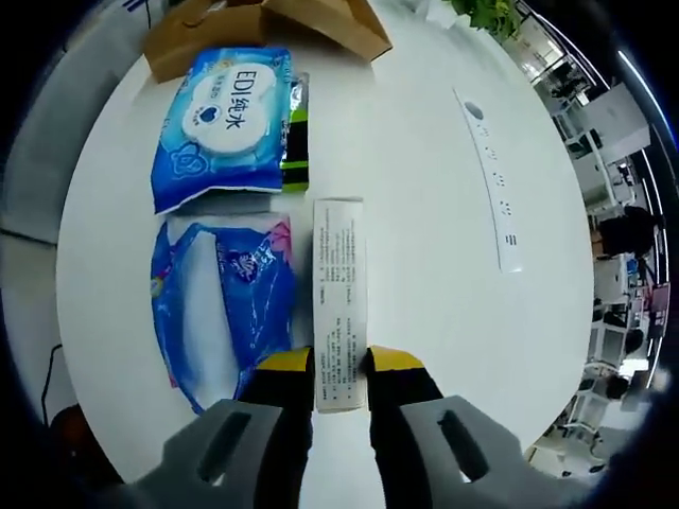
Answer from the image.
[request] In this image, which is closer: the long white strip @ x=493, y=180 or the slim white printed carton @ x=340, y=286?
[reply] The slim white printed carton
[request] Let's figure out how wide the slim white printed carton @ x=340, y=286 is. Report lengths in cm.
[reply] 2.7 centimeters
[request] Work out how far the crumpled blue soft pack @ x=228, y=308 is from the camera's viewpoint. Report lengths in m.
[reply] 0.100 meters
